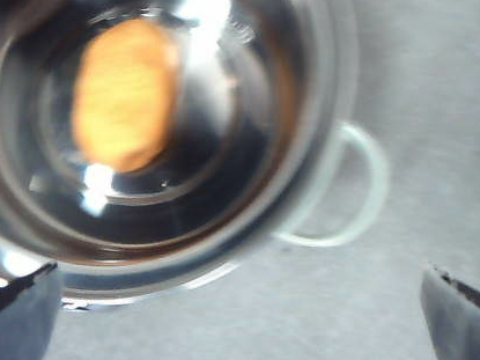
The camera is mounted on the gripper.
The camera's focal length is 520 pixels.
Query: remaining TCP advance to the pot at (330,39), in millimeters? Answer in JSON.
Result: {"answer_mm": 169}
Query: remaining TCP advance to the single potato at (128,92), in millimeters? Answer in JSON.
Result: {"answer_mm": 169}
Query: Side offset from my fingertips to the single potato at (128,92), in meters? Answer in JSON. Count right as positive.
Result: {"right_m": -0.067}
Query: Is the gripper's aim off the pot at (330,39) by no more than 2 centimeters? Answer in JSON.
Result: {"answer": false}
